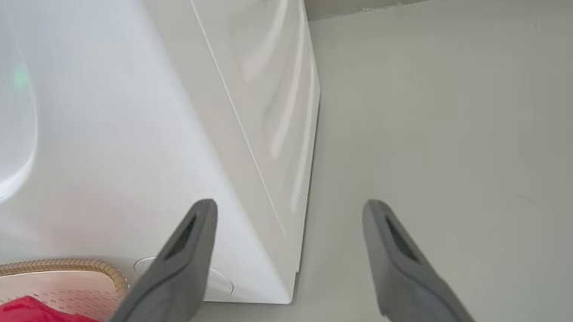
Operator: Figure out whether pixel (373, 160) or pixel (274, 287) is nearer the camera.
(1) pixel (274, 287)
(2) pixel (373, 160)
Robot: 1
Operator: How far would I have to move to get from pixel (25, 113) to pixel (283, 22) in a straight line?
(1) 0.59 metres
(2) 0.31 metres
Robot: 2
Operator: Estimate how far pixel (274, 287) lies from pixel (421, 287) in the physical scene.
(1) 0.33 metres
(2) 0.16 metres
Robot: 1
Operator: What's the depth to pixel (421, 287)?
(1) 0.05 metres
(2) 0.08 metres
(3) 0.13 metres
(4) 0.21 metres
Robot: 2
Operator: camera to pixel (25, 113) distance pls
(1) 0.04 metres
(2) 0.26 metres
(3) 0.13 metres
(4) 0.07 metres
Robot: 2
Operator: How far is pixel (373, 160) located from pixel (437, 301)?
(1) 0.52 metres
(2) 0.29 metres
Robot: 1
